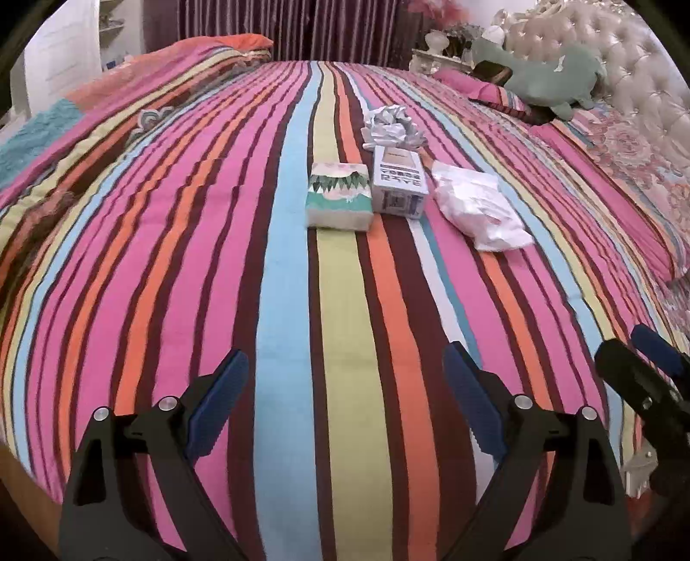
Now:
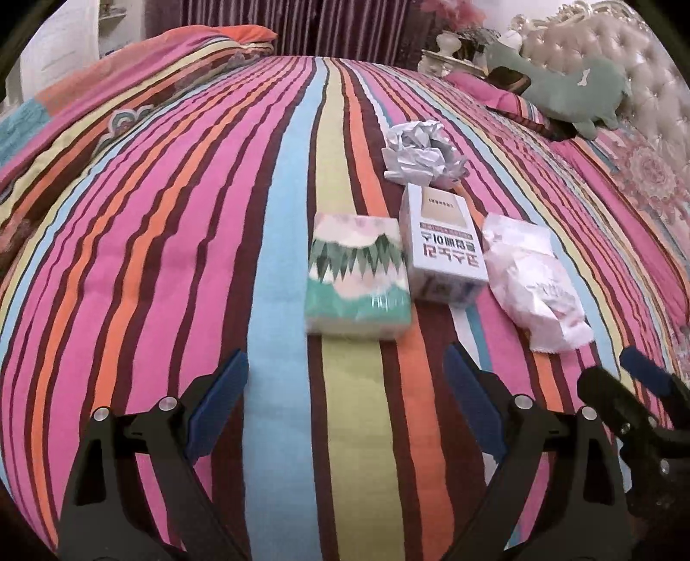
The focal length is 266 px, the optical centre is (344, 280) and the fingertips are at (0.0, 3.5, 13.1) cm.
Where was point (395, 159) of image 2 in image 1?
[370, 134]
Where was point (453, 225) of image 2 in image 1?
[404, 166]
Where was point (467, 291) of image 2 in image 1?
[415, 203]
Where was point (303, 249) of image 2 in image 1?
[305, 187]
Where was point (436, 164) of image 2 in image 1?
[399, 134]
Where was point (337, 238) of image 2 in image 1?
[326, 174]
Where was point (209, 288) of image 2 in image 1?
[241, 211]
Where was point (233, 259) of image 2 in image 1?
[257, 195]
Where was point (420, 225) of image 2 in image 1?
[380, 166]
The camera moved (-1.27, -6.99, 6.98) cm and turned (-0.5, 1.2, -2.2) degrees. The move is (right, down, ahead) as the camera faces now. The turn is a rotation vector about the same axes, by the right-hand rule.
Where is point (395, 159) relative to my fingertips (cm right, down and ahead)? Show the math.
Same point in image 1: (370, 134)
Lens distortion: too large to triangulate
Estimated depth ≈ 20.8 cm
Right of the camera ≈ 4.4 cm
Down from the camera ≈ -10.4 cm
Offset = (right, down, depth) − fingertips = (4.4, -10.4, 20.8) − (0.0, 3.5, 13.1) = (4.4, -13.9, 7.7) cm
Between the fingers? no
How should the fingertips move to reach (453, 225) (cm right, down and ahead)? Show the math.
Same point in image 1: (404, 166)
Lens distortion: too large to triangulate
Estimated depth ≈ 15.2 cm
Right of the camera ≈ 6.7 cm
Down from the camera ≈ -3.4 cm
Offset = (right, down, depth) − fingertips = (6.7, -3.4, 15.2) − (0.0, 3.5, 13.1) = (6.7, -6.9, 2.1) cm
Between the fingers? no
